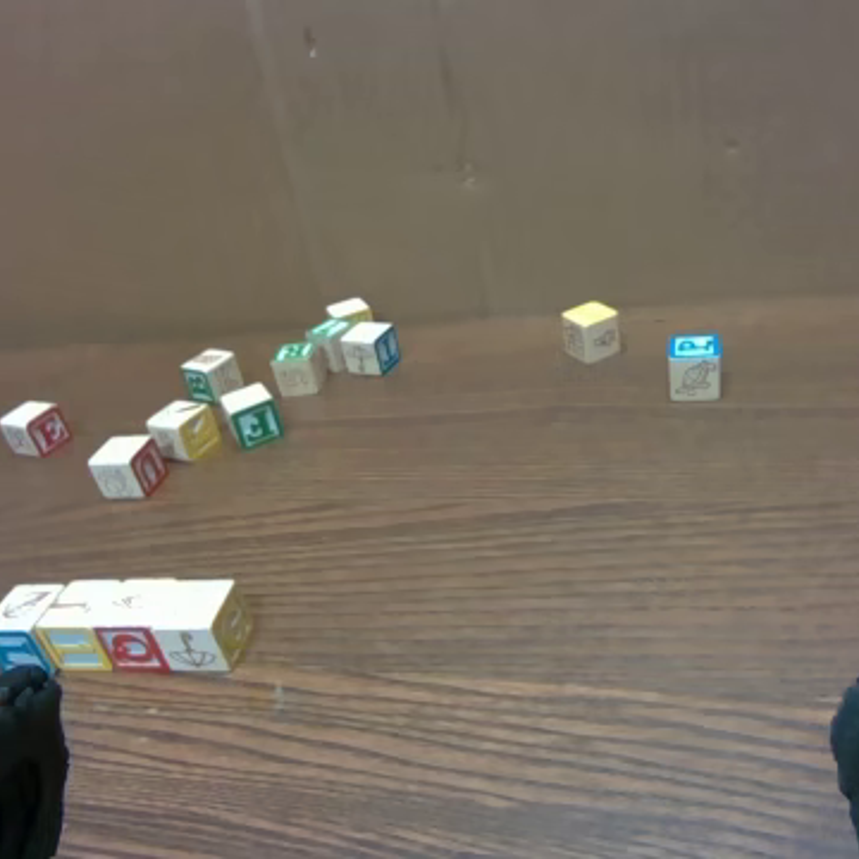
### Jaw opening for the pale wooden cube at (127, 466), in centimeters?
That'd be about 4.0 cm.

